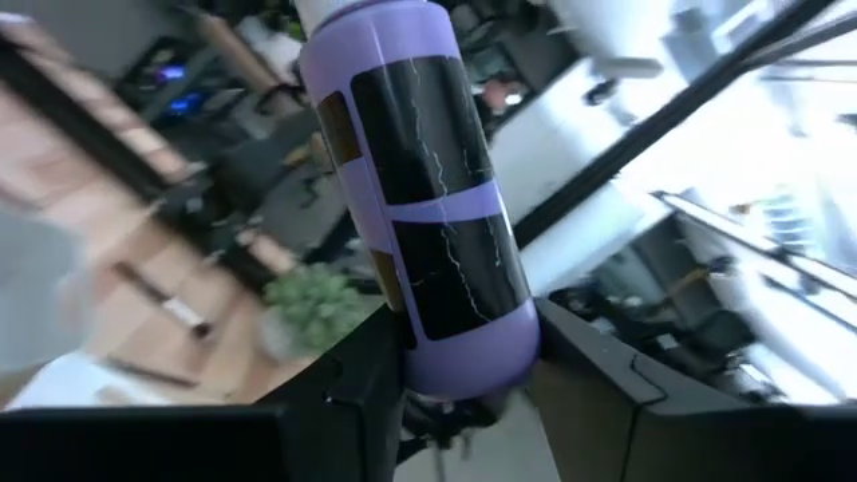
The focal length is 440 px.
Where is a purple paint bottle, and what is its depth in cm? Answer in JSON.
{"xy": [422, 201], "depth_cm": 8.5}
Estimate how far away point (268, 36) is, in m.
2.119
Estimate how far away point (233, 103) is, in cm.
268.7
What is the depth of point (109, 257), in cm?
51.5
